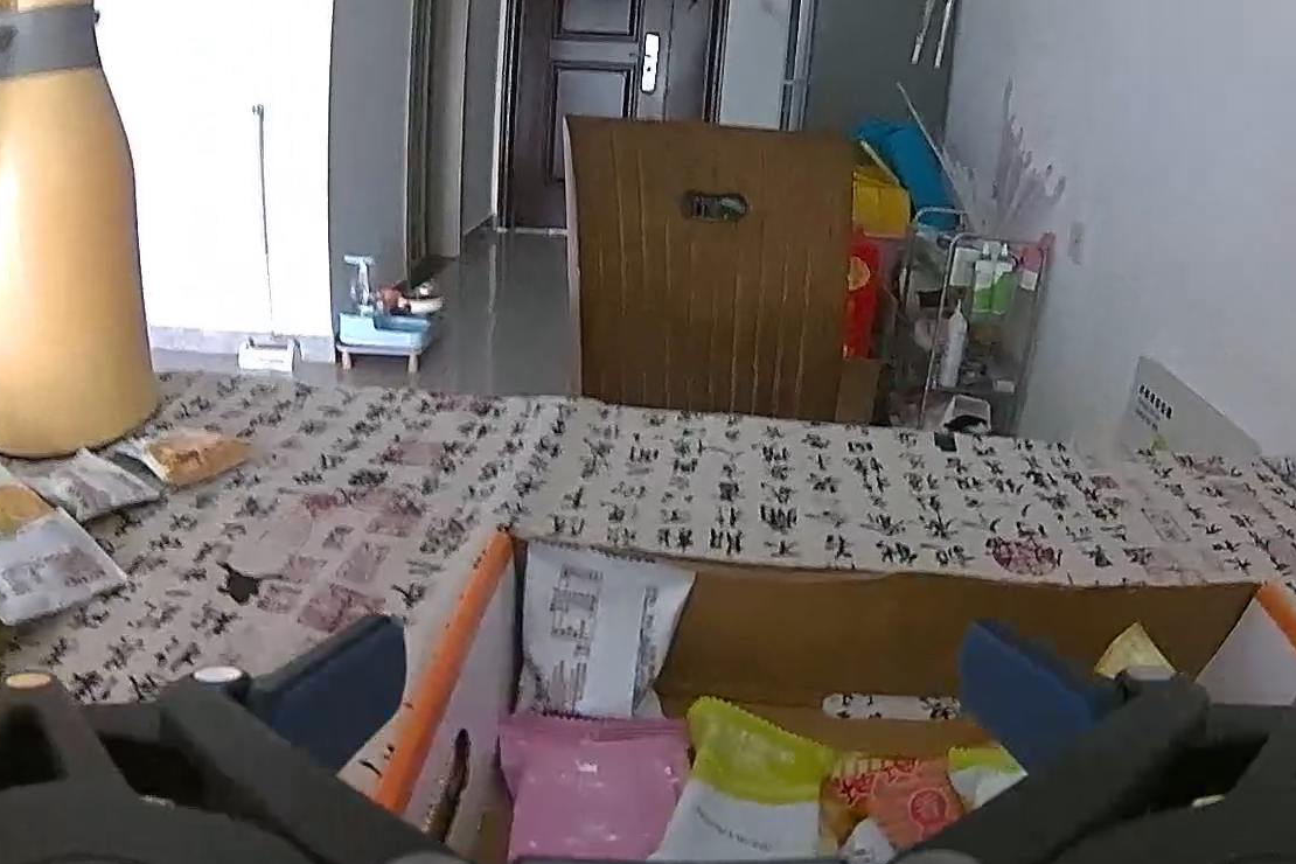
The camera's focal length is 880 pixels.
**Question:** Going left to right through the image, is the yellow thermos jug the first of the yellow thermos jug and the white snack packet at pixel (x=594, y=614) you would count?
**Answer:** yes

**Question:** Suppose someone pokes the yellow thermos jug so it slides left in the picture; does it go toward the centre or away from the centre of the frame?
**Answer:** away from the centre

